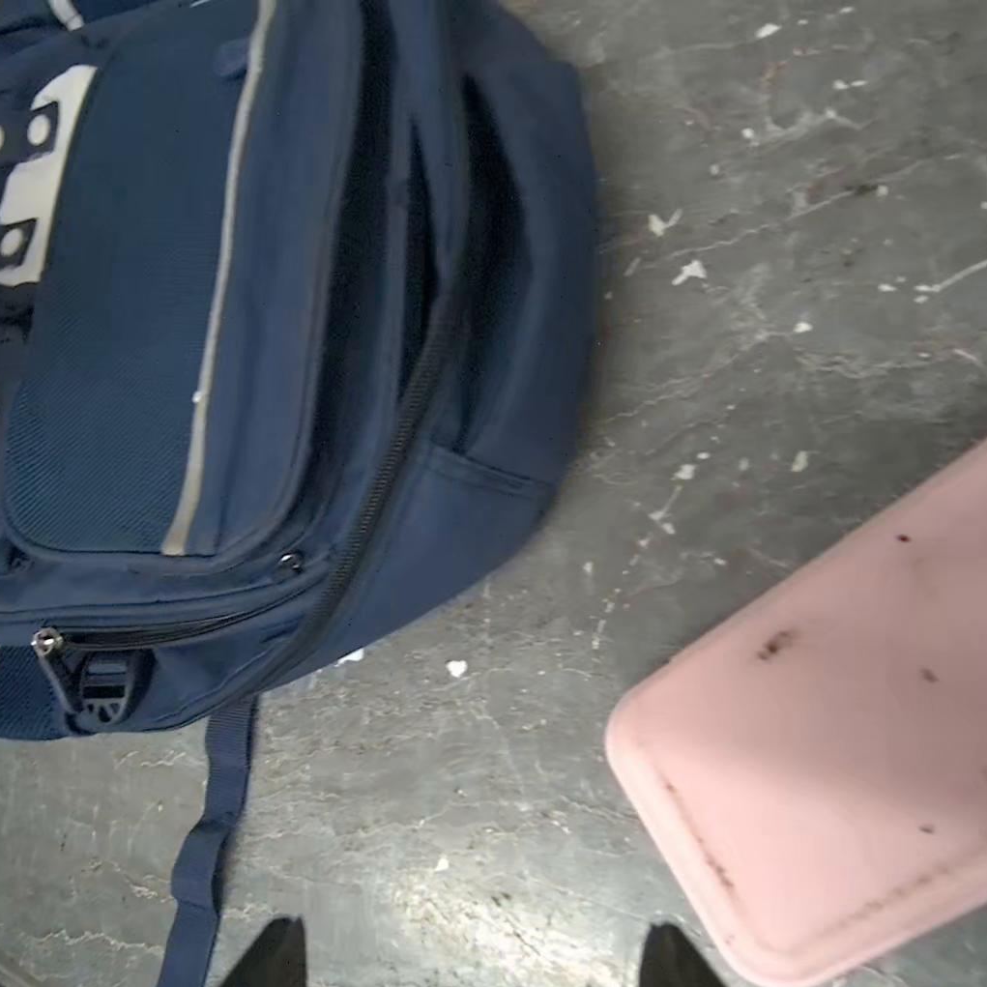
### If the goal is alignment with the bag @ (188, 351), is the correct sideways move for the gripper right or left? Return JSON.
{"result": "left"}

### Quick one: down or up in the image to get the gripper clear of the bag @ (188, 351)? Return JSON.
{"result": "down"}

